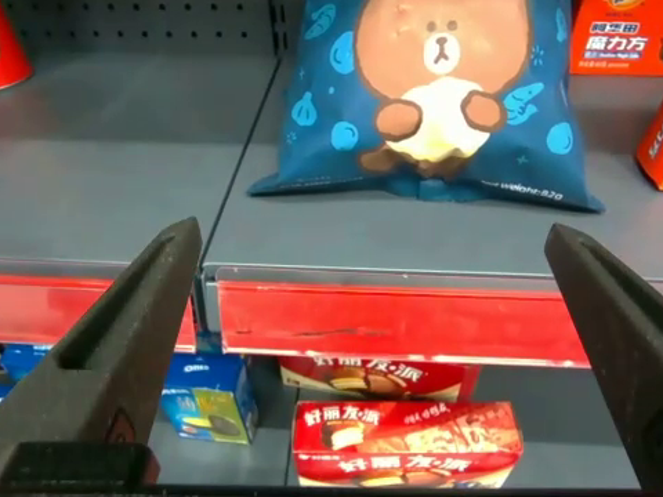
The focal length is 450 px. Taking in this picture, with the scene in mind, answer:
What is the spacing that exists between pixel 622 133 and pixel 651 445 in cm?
31.4

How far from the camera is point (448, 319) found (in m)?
0.230

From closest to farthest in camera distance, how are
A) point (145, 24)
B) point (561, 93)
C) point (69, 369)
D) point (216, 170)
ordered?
point (69, 369) < point (561, 93) < point (216, 170) < point (145, 24)

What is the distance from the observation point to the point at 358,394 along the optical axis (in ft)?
2.036

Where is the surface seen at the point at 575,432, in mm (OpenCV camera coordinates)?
(317, 240, 572)

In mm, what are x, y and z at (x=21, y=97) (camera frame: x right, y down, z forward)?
(-269, -132, 395)

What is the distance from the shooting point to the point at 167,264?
0.103 metres

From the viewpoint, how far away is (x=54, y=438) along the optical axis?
2.52 inches

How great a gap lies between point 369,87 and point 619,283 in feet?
0.523

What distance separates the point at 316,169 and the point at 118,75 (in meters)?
0.279

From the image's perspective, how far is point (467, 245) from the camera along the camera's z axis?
242mm

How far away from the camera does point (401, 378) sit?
58.1 centimetres

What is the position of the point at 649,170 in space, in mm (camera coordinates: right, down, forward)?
(201, -49, 275)

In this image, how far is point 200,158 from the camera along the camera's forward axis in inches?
12.36

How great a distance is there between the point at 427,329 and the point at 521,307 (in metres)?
0.048

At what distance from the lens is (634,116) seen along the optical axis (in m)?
0.340

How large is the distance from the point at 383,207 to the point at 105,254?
0.518 ft

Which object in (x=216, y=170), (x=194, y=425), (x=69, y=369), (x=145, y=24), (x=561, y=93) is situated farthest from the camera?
(x=194, y=425)

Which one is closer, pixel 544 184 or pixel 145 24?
pixel 544 184

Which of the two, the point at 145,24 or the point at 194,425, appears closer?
the point at 145,24

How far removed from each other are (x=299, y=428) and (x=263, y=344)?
0.287m

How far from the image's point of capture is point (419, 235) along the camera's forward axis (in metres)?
0.249

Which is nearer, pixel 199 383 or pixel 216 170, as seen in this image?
pixel 216 170
